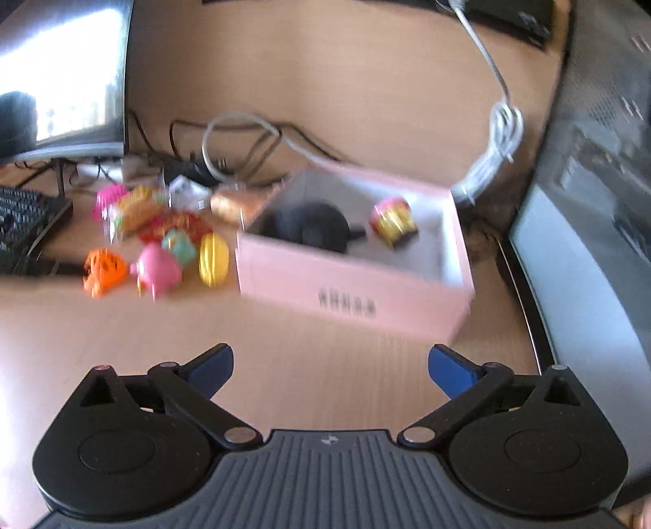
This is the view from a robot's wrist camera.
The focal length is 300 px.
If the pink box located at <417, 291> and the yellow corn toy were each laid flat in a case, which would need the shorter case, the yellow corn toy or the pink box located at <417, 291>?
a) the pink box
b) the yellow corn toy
b
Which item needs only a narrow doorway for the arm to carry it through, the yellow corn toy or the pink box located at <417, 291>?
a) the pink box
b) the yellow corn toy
b
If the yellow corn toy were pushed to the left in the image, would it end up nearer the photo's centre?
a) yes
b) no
b
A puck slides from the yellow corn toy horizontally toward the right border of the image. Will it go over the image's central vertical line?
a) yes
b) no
a
